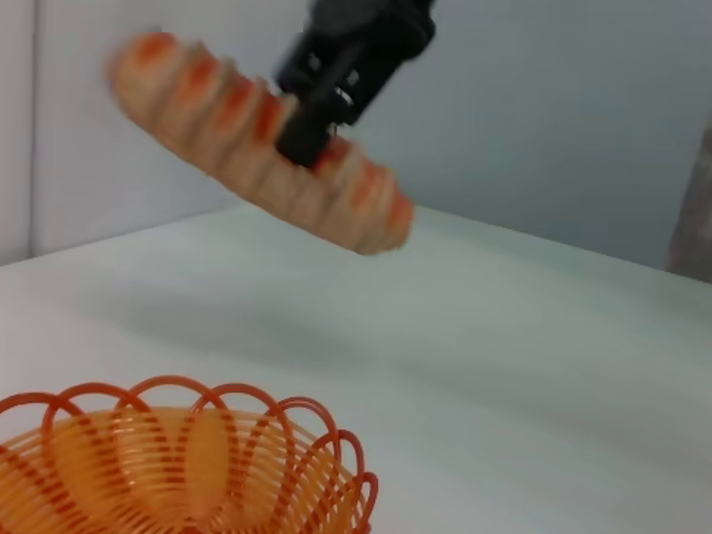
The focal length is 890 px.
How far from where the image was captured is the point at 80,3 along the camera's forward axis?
576 mm

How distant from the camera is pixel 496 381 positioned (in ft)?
1.697

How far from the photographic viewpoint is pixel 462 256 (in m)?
0.751

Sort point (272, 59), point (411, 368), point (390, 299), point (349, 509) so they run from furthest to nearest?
point (272, 59)
point (390, 299)
point (411, 368)
point (349, 509)

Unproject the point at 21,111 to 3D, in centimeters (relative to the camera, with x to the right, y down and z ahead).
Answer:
(-20.2, -9.4, 55.9)

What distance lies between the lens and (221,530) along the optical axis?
0.324m

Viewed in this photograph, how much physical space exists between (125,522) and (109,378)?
140 millimetres

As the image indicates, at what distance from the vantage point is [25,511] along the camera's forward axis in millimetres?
304

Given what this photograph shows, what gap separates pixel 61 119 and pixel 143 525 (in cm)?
34.5

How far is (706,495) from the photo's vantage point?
428mm

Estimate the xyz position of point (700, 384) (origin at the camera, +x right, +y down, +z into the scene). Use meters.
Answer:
(0.218, 0.075, 0.561)

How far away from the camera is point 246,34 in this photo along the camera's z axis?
2.419ft

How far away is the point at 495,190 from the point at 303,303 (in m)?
0.368

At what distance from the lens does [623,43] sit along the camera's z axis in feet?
2.724

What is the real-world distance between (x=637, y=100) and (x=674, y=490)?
1.642 ft

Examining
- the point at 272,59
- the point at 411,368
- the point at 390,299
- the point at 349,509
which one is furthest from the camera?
the point at 272,59

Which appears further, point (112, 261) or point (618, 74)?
point (618, 74)

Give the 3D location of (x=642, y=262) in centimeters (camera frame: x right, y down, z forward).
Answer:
(28.3, -0.4, 88.1)

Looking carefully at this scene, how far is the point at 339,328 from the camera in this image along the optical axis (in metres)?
0.560

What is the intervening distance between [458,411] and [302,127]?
0.560 ft

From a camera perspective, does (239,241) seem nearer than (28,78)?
No

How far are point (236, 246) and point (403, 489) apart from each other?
331mm

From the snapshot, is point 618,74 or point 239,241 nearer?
point 239,241
